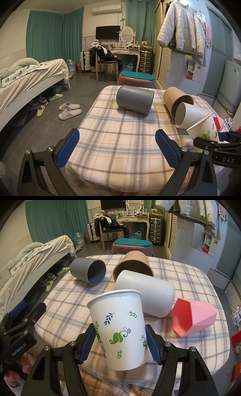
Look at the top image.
- How far does the spot at pixel [101, 159] lie from the point of view of this shot?
[A] 15.1 centimeters [B] 8.1 centimeters
- [A] 15.1 centimeters
- Please verify whether the lens is less than 110 centimeters from the spot at pixel [110, 76].
[A] No [B] Yes
- [A] No
- Compute the depth of the spot at pixel [176, 76] in camera coordinates.
[A] 219.1 centimeters [B] 50.2 centimeters [C] 457.8 centimeters [D] 104.9 centimeters
- [D] 104.9 centimeters
- What is the depth value of the spot at pixel [106, 69]?
[A] 261.4 centimeters [B] 122.3 centimeters
- [A] 261.4 centimeters
- Please give distance of the spot at pixel [106, 69] from the spot at pixel [110, 76].
[A] 32.2 centimeters [B] 52.0 centimeters
- [B] 52.0 centimeters
- Between the spot at pixel [68, 116] and the spot at pixel [126, 26], what's the distance?
[A] 130.3 centimeters [B] 184.2 centimeters [C] 260.5 centimeters [D] 368.4 centimeters
- [C] 260.5 centimeters
- The spot at pixel [179, 75] from the spot at pixel [176, 76], distance?
[A] 2.6 centimeters [B] 4.6 centimeters [C] 8.2 centimeters
- [B] 4.6 centimeters
- Report the depth value at the spot at pixel [126, 26].
[A] 407.5 centimeters [B] 191.4 centimeters [C] 1847.3 centimeters [D] 867.6 centimeters
- [B] 191.4 centimeters
